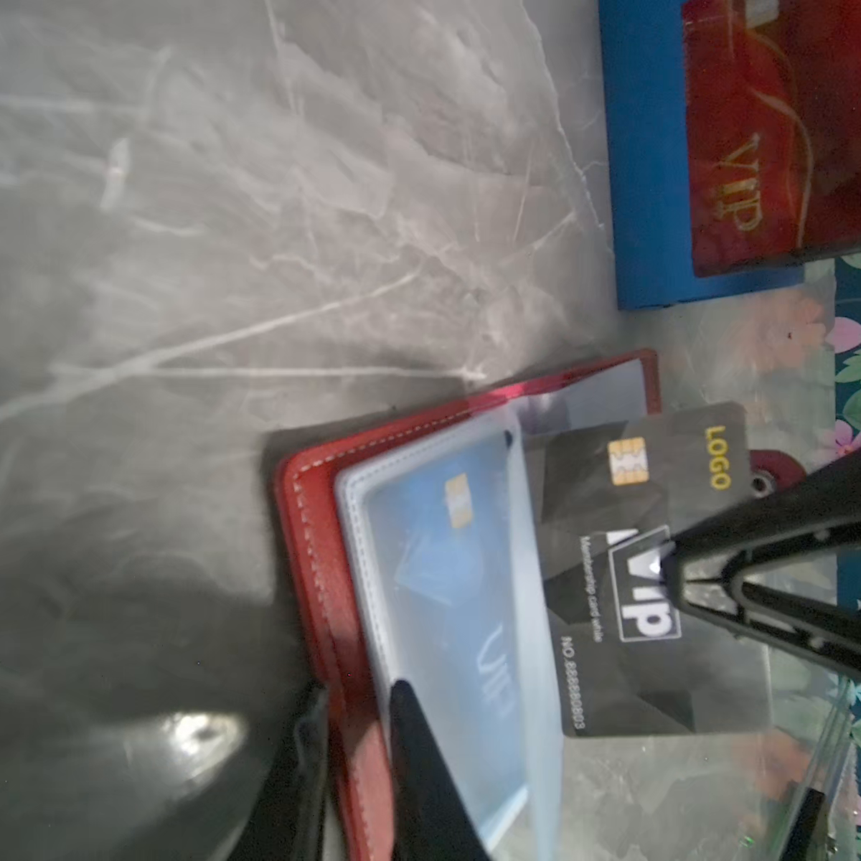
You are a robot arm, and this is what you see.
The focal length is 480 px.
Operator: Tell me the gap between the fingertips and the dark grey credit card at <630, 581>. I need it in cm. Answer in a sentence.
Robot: The Euclidean distance from the gripper fingertips to the dark grey credit card at <630, 581> is 8 cm.
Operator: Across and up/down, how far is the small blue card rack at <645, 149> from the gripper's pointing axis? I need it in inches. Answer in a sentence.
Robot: The sideways and vertical offset from the gripper's axis to the small blue card rack at <645, 149> is 4 in right and 4 in up.
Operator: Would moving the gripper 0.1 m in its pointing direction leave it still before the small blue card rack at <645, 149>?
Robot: Yes.
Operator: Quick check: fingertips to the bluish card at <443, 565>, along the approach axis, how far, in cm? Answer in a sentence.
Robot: Only counting the approach direction, the bluish card at <443, 565> is forward of the fingertip plane by 2 cm.
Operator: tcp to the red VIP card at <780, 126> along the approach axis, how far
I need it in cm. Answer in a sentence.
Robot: Along where the gripper points, the separation between its tips and the red VIP card at <780, 126> is 12 cm.
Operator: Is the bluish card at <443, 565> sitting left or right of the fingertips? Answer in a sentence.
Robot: Compared with the jaws, the bluish card at <443, 565> is off to the right.
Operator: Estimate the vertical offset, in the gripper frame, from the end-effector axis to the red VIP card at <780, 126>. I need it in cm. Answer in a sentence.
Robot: The up/down move of the end effector in its own frame that lines it up with the red VIP card at <780, 126> is 10 cm up.
